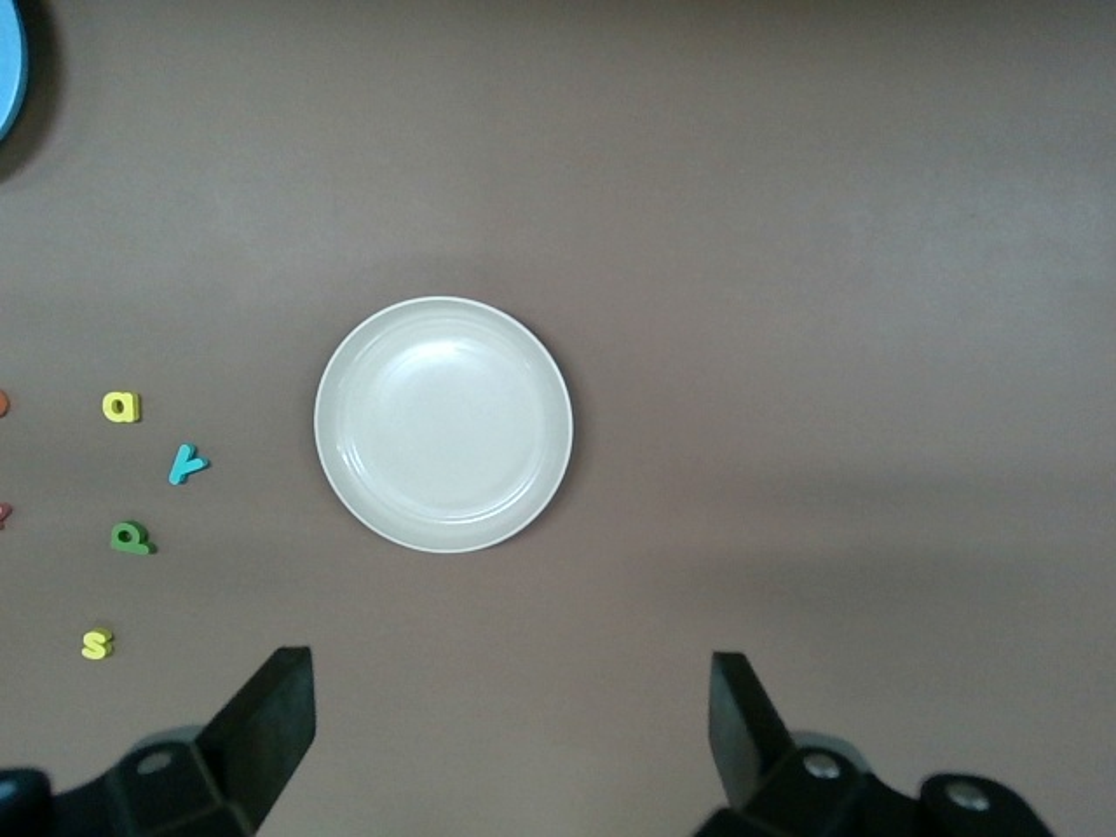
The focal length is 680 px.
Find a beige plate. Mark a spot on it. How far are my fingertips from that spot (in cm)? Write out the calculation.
Where the fingertips would meet: pixel (518, 667), depth: about 16.4 cm
Beige plate: pixel (443, 424), depth: about 53.3 cm
Forward = object depth - fingertip depth = 53.3 - 16.4 = 36.9 cm
Right of the fingertips: about -8.3 cm
Down from the fingertips: about -5.7 cm
Straight-line distance = sqrt(forward^2 + right^2 + down^2) = sqrt(36.9^2 + (-8.3)^2 + (-5.7)^2) = 38.2 cm
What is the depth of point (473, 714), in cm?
57.4
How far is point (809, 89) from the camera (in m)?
0.50
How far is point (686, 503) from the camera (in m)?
0.54
